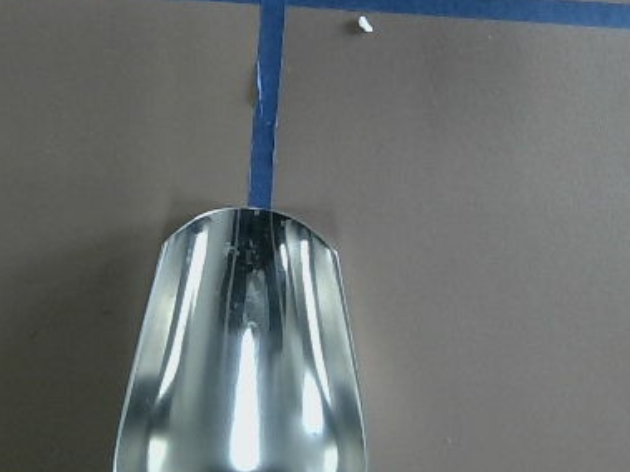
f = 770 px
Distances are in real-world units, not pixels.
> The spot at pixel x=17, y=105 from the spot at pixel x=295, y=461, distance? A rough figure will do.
About 18 centimetres.
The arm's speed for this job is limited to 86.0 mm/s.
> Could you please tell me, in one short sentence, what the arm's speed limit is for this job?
The arm's speed limit is 86.0 mm/s.
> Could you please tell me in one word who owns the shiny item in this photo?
Unknown
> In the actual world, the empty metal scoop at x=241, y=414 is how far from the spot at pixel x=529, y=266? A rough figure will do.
About 14 centimetres.
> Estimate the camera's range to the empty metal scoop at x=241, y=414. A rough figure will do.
About 31 centimetres.
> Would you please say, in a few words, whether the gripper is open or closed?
Can't tell; no jaws visible
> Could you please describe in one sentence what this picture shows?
A shiny, empty metal scoop extends over a plain grayish-brown surface marked with strips of blue tape, with a small white bit near the top.
